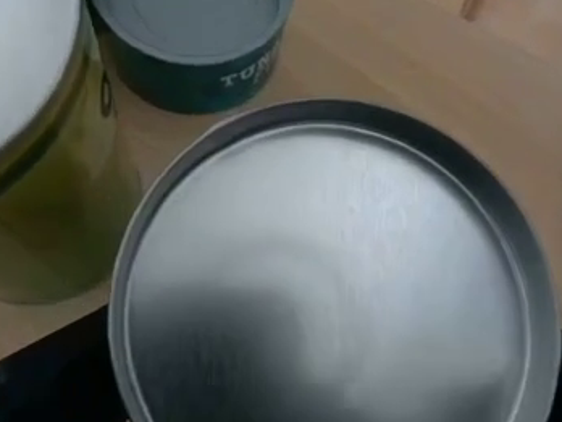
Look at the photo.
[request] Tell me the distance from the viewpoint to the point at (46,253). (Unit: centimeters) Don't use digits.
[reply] Twelve centimetres
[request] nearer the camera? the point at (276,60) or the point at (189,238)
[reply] The point at (189,238)
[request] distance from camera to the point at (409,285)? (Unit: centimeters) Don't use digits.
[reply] Nine centimetres
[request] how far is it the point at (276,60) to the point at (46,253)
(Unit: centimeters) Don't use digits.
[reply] Twelve centimetres
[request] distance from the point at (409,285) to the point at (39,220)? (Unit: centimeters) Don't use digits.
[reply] Seven centimetres
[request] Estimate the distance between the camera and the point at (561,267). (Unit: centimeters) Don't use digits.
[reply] Twenty centimetres
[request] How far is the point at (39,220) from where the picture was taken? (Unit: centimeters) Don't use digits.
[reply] Ten centimetres
